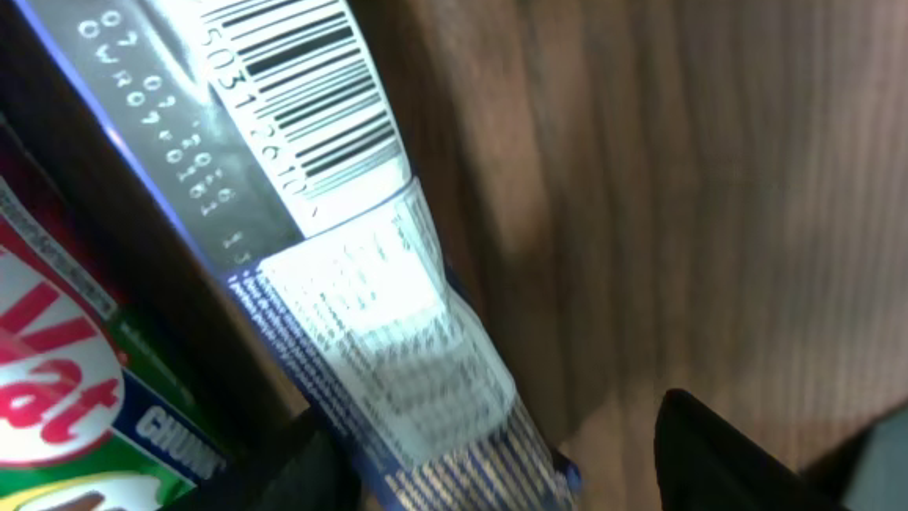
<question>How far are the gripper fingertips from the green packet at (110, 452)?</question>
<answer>5.9 cm</answer>
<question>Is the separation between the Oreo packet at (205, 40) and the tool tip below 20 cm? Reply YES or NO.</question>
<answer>YES</answer>
